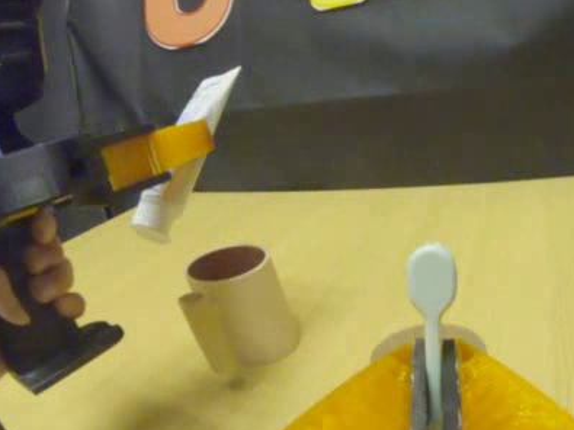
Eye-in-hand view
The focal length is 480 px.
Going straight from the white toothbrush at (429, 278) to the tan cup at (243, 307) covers 24.2 cm.
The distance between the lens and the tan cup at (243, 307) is 35.5 cm.
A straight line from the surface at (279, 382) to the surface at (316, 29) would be 62.2 cm long.
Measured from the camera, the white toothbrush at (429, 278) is 13.4 cm away.
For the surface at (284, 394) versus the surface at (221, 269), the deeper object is the surface at (221, 269).
